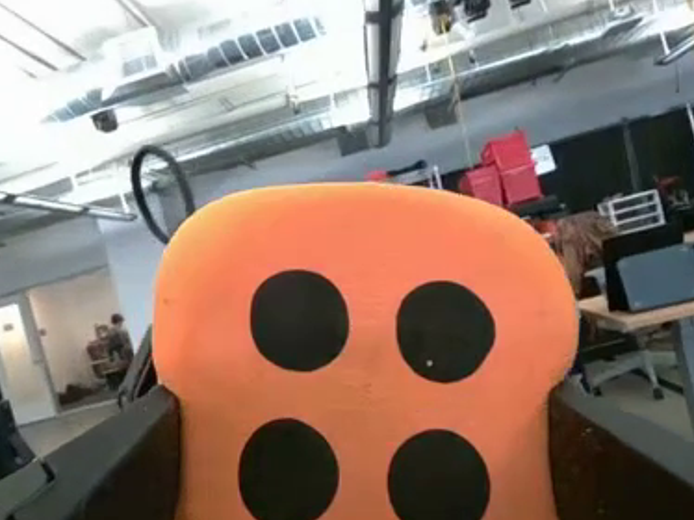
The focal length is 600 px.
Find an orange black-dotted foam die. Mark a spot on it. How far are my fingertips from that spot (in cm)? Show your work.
Where the fingertips would meet: pixel (357, 406), depth ≈ 10.9 cm
Orange black-dotted foam die: pixel (364, 335), depth ≈ 9.8 cm
Ahead = object depth − fingertip depth = 9.8 − 10.9 = -1.1 cm
Right of the fingertips ≈ 0.0 cm
Down from the fingertips ≈ -1.3 cm
Total distance = √(ahead² + right² + down²) = √((-1.1)² + 0.0² + (-1.3)²) = 1.7 cm
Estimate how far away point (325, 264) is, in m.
0.099
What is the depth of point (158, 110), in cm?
442.4
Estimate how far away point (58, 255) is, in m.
5.178
